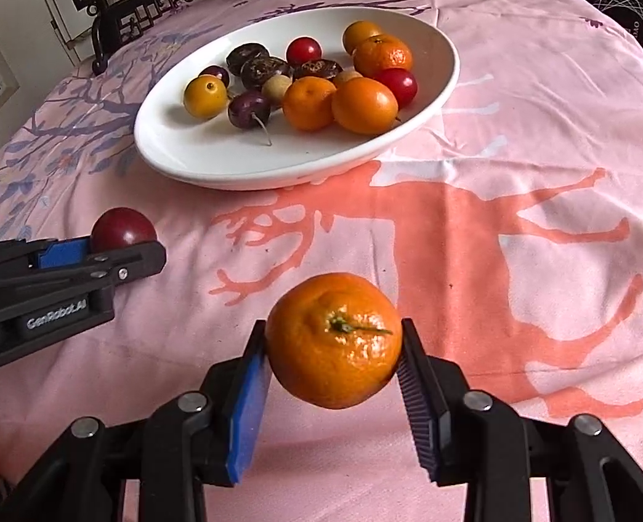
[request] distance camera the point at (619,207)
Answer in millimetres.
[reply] 163 mm from the camera.
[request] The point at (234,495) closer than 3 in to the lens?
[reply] No
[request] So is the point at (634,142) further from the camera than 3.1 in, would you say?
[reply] Yes
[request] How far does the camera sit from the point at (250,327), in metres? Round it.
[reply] Estimated at 0.18 m.
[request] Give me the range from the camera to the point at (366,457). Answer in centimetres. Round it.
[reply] It's about 13 cm away.
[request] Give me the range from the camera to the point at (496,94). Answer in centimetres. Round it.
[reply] Estimated at 24 cm.
